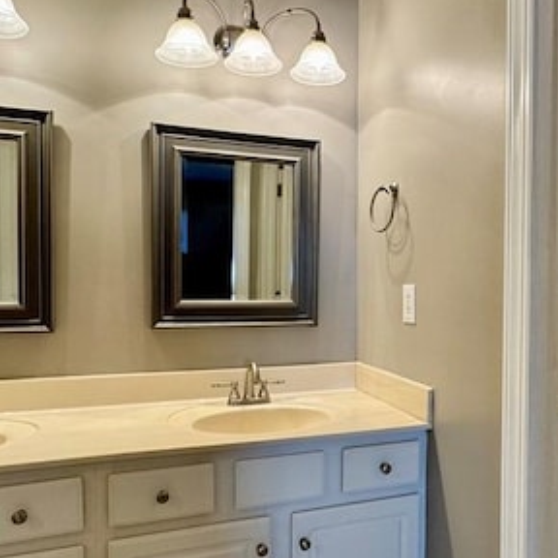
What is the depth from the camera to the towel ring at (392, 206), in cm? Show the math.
Edge pixels: (388, 183), (380, 234)
Real span across the view: about 17.6 cm
Apparent span = sqrt((388 - 380)^2 + (234 - 183)^2) = 52 px
Focal length: about 550 px
Distance = focal length * real span / apparent span = 550 * 17.6 / 52 = 186.2 cm
